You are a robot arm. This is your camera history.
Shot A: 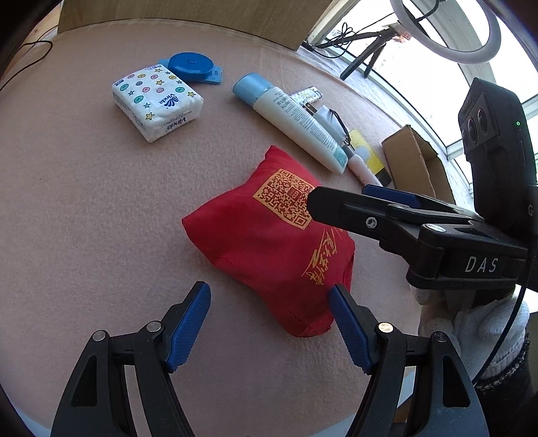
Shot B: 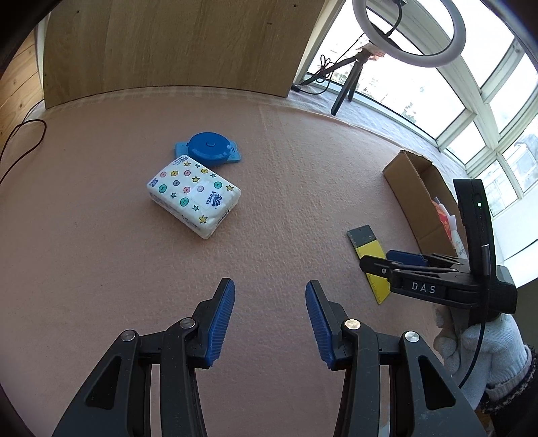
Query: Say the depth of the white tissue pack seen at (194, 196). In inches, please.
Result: 6.6 inches
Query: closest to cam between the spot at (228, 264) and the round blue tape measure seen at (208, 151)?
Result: The spot at (228, 264)
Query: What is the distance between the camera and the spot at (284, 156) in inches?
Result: 10.6 inches
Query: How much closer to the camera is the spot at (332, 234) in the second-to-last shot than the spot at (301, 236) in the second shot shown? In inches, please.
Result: 3.5 inches
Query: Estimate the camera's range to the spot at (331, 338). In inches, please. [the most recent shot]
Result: 2.8 inches
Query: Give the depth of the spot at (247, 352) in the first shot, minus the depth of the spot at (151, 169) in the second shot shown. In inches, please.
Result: -2.7 inches
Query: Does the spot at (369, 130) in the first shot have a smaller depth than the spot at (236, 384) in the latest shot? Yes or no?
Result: No
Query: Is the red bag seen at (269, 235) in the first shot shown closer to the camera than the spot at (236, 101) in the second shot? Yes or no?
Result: Yes
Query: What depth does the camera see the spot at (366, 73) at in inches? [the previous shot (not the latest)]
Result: 16.0 inches
